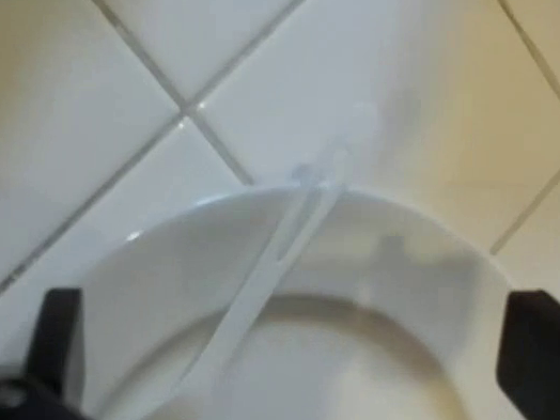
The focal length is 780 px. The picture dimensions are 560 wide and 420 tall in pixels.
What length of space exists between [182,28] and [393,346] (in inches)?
4.77

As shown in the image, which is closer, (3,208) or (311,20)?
(3,208)

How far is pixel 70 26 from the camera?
0.21m

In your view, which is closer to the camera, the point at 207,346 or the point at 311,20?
the point at 207,346

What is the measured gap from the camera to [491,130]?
0.942ft

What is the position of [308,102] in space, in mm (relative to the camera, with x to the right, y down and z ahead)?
(8, -34, 249)

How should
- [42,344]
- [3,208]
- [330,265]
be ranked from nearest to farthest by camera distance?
[42,344], [3,208], [330,265]

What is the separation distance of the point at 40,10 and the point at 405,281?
0.14 meters

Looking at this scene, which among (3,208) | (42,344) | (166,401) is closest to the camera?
(42,344)

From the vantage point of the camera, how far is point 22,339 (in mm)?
205

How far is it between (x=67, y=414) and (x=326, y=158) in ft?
0.52

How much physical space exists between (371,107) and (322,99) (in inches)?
0.74

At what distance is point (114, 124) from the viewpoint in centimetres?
21.7

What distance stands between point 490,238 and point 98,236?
0.14m

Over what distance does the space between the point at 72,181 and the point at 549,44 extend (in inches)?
7.17

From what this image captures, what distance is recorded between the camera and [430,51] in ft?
0.90

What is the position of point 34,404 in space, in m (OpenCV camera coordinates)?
(-0.035, 0.028, 0.108)

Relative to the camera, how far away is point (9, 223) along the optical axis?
202mm

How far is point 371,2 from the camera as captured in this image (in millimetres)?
260

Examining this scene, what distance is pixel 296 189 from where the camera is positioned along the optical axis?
0.24 meters

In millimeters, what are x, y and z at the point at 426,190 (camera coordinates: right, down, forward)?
(48, -6, 274)

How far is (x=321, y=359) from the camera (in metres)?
0.25

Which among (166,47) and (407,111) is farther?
(407,111)
